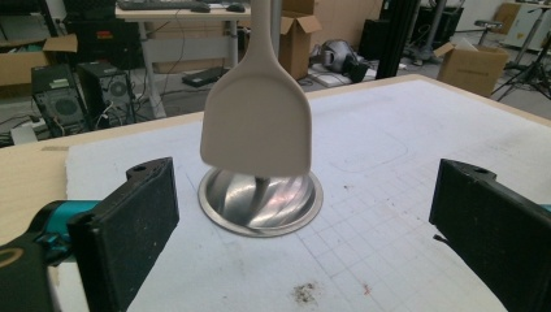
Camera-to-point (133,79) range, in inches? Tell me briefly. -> Looks like 91.0 in.
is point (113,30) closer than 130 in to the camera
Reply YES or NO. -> YES
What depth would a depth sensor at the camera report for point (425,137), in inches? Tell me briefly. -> Approximately 19.0 in.
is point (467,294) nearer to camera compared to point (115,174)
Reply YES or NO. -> YES
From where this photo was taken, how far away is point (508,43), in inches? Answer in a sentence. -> The camera is 155.0 in from point (508,43).
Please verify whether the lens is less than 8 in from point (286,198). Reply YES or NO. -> NO
